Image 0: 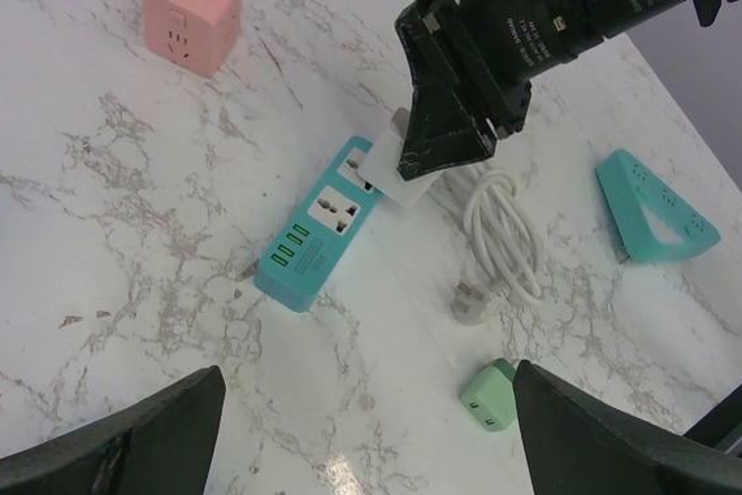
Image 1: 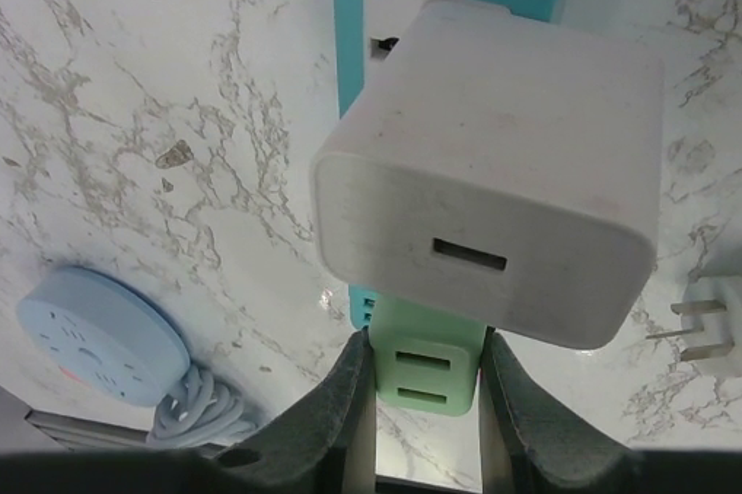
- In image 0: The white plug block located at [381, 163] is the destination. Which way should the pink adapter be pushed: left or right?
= right
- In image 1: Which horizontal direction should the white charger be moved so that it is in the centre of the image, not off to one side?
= left
